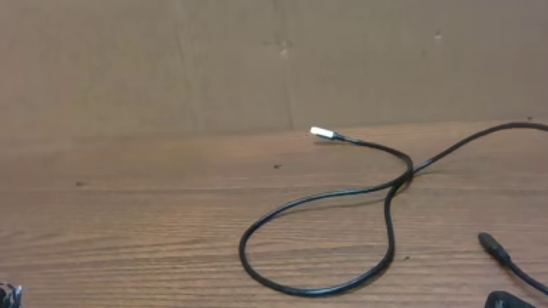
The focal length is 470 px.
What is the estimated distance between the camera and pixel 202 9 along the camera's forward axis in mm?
613

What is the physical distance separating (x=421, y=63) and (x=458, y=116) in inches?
3.25

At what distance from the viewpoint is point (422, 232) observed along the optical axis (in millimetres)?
407

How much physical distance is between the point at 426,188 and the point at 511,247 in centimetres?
10.9

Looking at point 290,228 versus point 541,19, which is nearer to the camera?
point 290,228

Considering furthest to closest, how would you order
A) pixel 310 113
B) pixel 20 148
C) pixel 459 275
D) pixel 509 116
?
pixel 20 148, pixel 310 113, pixel 509 116, pixel 459 275

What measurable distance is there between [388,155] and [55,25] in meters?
0.521

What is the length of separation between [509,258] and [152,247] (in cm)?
31.1

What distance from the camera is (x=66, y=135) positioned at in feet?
2.534

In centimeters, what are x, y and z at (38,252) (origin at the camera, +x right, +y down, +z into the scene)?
(-24.7, 10.4, 47.8)

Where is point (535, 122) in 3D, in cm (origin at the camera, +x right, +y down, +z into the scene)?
(30.5, -3.7, 55.3)

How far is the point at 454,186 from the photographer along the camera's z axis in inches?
18.13

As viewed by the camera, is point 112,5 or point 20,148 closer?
point 112,5

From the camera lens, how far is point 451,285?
347 millimetres

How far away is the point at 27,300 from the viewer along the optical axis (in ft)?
1.343

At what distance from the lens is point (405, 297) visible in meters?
0.344

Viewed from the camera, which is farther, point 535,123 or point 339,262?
point 535,123

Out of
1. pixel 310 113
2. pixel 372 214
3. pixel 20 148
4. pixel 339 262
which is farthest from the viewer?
pixel 20 148

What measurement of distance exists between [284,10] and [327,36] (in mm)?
63

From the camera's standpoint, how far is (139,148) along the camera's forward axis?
69.1 centimetres

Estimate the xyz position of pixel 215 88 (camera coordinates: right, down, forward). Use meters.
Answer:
(-0.083, -0.094, 0.659)

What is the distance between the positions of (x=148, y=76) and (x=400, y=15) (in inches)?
14.29

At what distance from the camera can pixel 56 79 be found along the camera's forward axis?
0.727 metres
